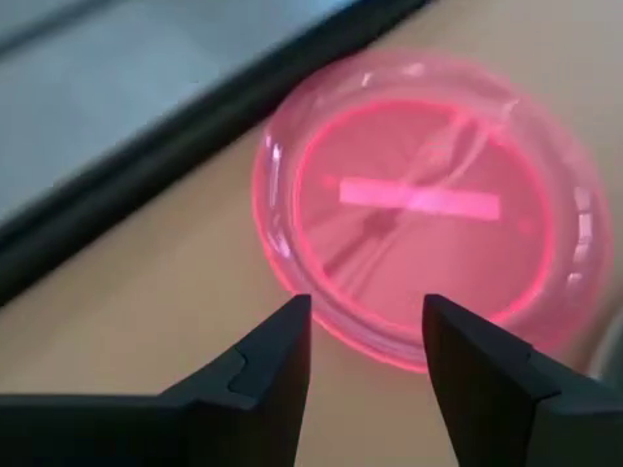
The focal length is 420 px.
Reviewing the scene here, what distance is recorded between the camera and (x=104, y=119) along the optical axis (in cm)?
21.9

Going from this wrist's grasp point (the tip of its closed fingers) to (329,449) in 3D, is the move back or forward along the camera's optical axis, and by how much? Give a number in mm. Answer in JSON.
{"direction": "forward", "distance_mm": 41}

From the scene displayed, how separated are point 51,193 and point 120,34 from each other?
117 mm

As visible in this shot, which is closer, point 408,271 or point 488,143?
point 408,271

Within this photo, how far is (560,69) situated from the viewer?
24.8 centimetres

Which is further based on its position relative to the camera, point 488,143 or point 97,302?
point 488,143

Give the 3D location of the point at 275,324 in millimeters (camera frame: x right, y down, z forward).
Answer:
(-7, 18, 84)

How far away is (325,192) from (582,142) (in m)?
0.146

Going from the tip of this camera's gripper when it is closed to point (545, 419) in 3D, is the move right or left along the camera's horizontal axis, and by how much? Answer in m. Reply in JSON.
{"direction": "right", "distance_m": 0.018}

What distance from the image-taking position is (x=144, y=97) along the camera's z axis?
227 mm

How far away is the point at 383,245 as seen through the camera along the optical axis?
189mm

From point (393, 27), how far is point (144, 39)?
0.490 feet

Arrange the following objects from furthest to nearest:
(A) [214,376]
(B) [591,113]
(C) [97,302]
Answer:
(B) [591,113], (C) [97,302], (A) [214,376]

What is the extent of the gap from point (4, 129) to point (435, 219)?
22.0 cm

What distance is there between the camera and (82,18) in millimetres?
256

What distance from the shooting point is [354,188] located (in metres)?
0.202

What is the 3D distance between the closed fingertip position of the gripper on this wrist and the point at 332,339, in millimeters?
64

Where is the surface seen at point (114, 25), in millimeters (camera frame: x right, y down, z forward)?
(-117, -125, 255)

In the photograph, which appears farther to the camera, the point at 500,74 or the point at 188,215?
the point at 500,74

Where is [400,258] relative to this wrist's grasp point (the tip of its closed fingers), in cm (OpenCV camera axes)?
(2.6, -0.9, 7.8)

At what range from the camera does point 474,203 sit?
0.202 m

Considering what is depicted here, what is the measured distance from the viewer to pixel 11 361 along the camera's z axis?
6.32 inches

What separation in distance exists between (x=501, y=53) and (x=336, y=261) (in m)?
0.175

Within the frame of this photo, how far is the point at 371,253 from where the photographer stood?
0.613ft

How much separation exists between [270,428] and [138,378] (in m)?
0.118

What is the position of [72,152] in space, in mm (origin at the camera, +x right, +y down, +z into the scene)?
(-118, -40, 211)

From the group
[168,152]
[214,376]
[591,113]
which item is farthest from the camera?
[591,113]
